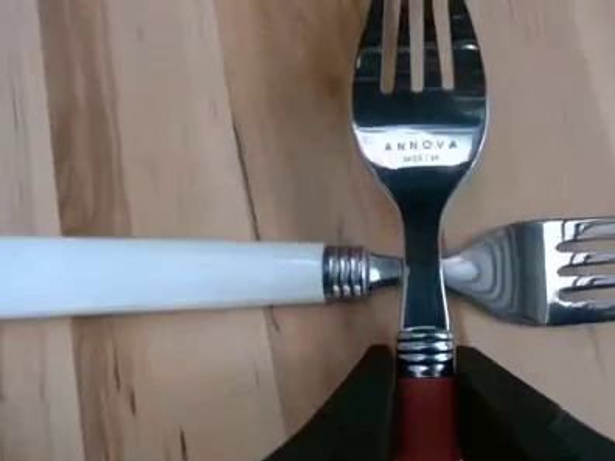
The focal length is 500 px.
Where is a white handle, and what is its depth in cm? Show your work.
Location: (8, 277)
Opposite edges: (130, 239), (130, 312)
Span in pixels = 312 - 239 = 73 px
Physical span ≈ 1.5 cm
Depth = focal length × physical span / span in pixels = 500 × 1.5 / 73 = 10.3 cm
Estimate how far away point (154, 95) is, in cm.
11.7
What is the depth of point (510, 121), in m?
0.117
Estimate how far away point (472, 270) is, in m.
0.108
